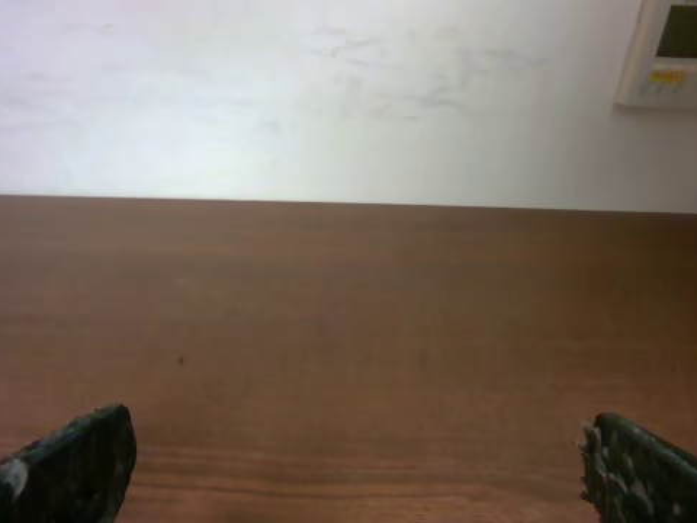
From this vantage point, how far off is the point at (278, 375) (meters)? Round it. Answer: 0.35 m
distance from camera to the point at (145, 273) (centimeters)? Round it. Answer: 47 cm
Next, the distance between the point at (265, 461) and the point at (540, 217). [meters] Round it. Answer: 0.48 m
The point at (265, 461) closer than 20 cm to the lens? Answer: no
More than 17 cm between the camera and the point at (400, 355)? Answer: yes
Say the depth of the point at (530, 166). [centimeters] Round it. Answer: 60 cm
